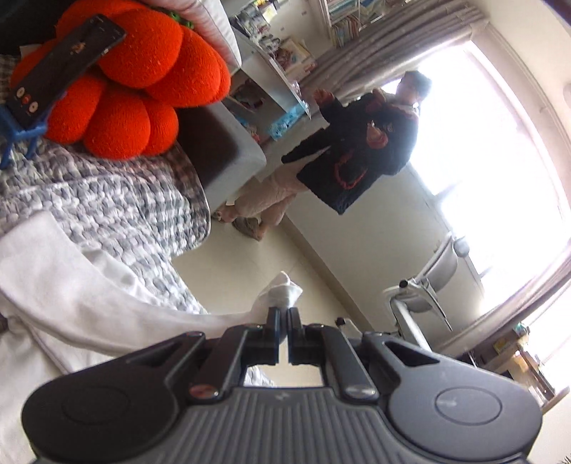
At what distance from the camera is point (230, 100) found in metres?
1.49

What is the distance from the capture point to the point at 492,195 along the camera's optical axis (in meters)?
1.59

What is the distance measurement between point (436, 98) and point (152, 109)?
2.07m

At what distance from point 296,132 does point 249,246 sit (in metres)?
0.96

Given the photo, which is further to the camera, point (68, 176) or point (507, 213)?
point (507, 213)

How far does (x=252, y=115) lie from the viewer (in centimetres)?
165.1

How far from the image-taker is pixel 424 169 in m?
1.72

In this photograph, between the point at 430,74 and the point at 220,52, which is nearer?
the point at 220,52

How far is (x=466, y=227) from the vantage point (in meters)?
1.39

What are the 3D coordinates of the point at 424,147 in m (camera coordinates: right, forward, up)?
(1.070, 1.679, 0.775)

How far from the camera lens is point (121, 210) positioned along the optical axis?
12.75 inches

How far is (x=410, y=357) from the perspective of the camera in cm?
7.5

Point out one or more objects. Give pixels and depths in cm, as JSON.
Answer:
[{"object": "orange cushion", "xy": [136, 82], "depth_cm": 26.9}]

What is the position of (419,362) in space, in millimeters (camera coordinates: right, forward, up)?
(44, 72, -35)

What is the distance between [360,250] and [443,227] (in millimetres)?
686

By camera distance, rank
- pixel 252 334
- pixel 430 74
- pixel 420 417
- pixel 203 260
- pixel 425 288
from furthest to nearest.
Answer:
pixel 430 74 > pixel 425 288 > pixel 203 260 > pixel 252 334 > pixel 420 417

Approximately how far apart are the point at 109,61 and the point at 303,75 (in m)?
1.69

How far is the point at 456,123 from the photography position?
1547mm
